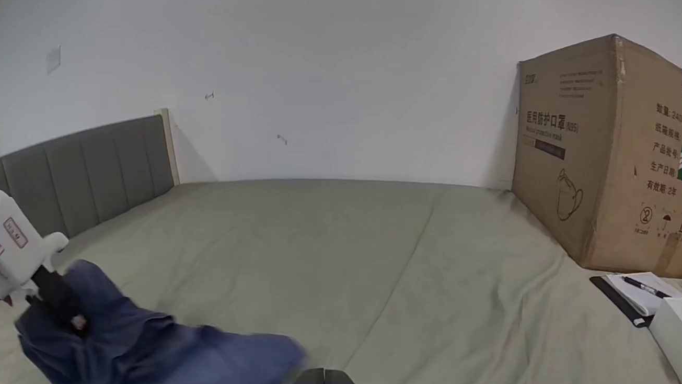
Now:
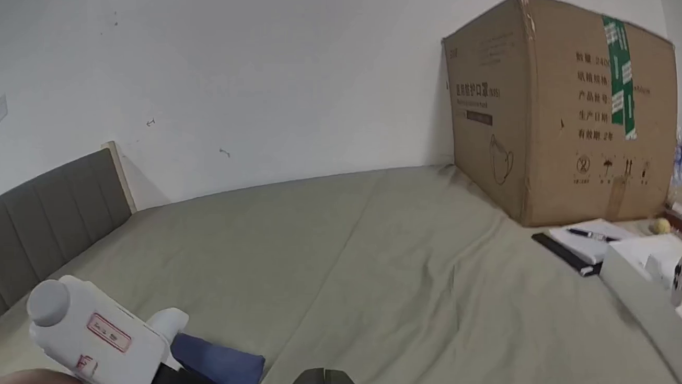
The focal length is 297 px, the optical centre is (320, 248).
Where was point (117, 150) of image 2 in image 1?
[170, 118]
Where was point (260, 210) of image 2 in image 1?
[316, 204]
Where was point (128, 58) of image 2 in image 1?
[195, 27]
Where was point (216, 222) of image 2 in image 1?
[268, 208]
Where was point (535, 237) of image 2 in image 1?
[593, 279]
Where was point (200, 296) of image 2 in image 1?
[253, 285]
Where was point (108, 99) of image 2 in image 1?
[168, 66]
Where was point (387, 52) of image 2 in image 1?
[463, 66]
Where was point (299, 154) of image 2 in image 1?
[358, 154]
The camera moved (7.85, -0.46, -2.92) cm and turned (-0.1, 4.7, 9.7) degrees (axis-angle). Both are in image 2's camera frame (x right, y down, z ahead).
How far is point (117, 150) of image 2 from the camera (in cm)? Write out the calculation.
Same point in image 1: (170, 118)
Lens distortion: too large to triangulate
Estimated depth ≈ 119.8 cm
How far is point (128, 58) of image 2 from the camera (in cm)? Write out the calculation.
Same point in image 1: (195, 27)
Lens distortion: too large to triangulate
Estimated depth ≈ 98.4 cm
